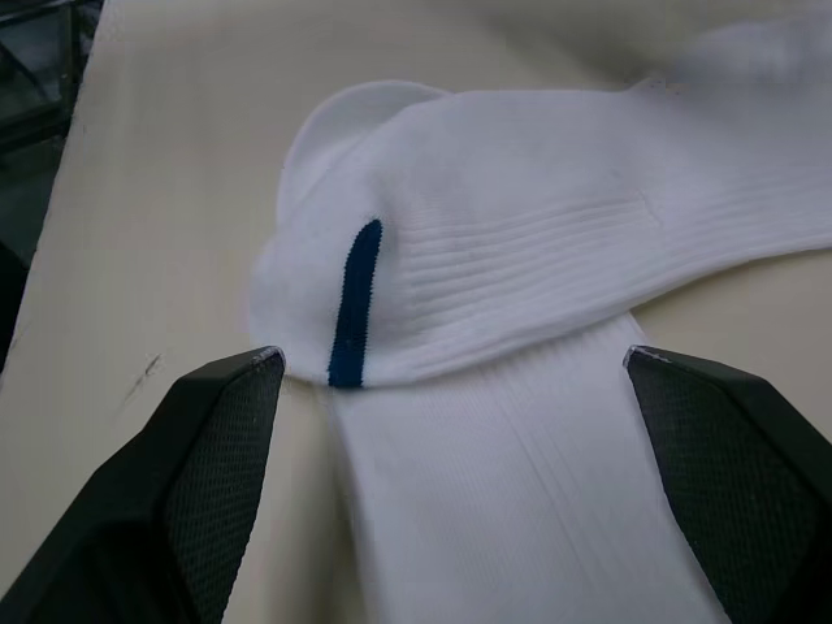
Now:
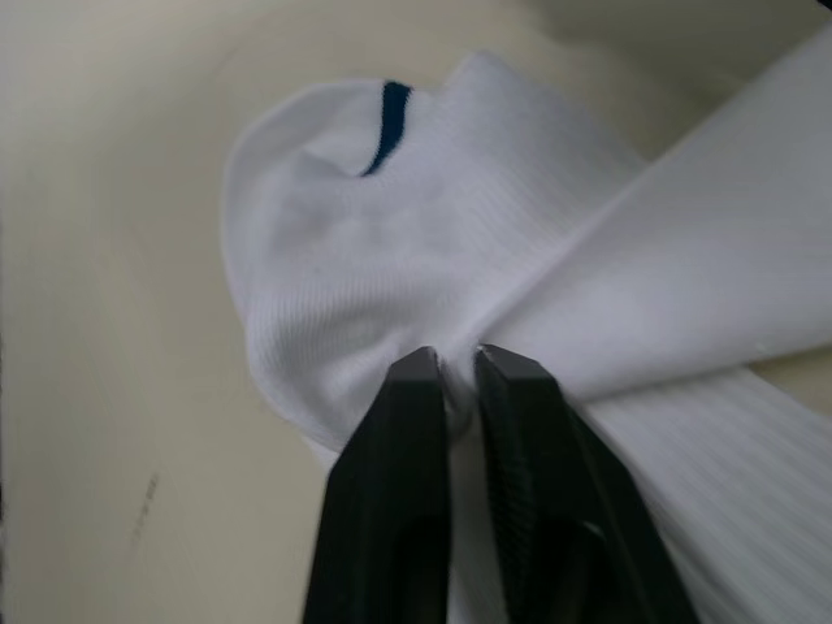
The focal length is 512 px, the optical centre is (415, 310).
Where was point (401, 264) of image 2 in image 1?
[426, 228]
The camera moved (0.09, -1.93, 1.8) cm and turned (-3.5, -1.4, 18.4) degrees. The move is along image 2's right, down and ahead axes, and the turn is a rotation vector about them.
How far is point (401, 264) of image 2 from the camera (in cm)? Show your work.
Same point in image 1: (426, 228)
Lens distortion: small
Without the rotation = (426, 228) rotated by (3.5, 1.4, -18.4) degrees = (407, 195)
Shift in y = 195 - 264 = -69 px
Pixels from centre = 195 - 310 = -115 px
Depth = (focal length * move down - pixels from centre * move ahead) / shift = (512 * (-1.93) - (-115) * 1.8) / (-69) = (-988.16 - (-207)) / (-69) = -781.16 / (-69) = 11.3 cm
